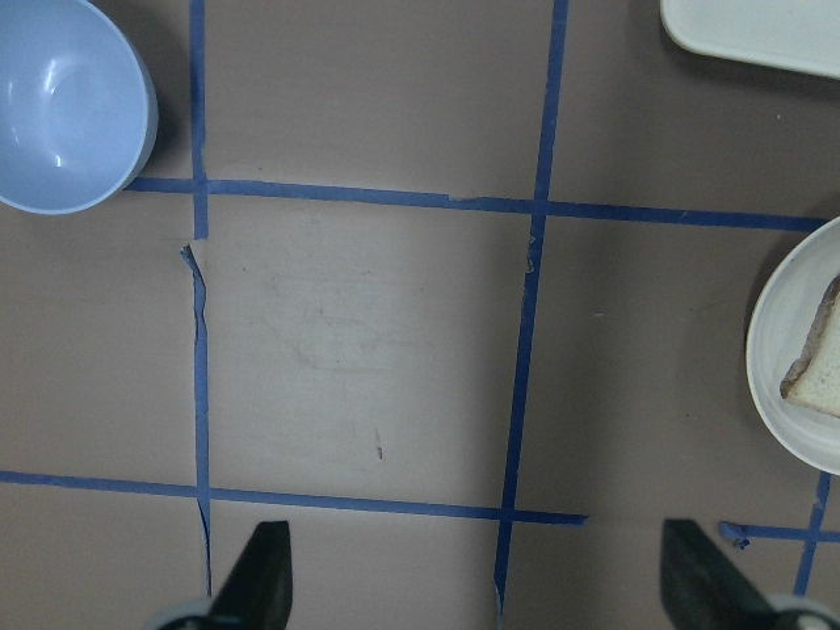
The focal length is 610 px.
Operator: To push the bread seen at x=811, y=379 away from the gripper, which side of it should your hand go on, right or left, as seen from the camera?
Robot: left
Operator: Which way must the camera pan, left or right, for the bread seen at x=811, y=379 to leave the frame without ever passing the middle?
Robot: left
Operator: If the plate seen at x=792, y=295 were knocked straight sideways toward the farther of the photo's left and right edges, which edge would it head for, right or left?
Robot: left
